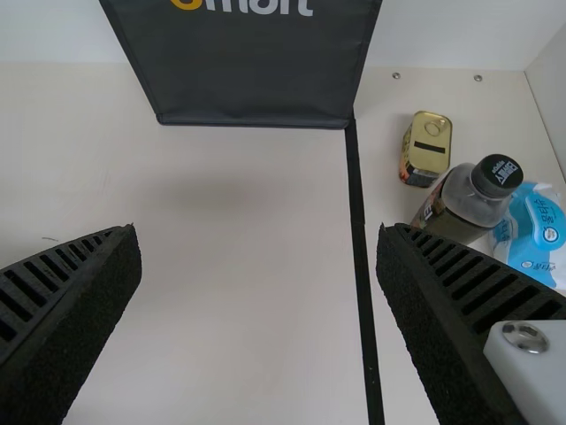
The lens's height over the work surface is 17 inches.
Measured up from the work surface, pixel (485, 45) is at 2 inches.
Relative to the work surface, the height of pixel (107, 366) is 0 inches.
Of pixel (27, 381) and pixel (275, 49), pixel (27, 381) is higher.
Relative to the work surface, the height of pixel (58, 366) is 14 inches.
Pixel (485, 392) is 15 inches above the work surface.
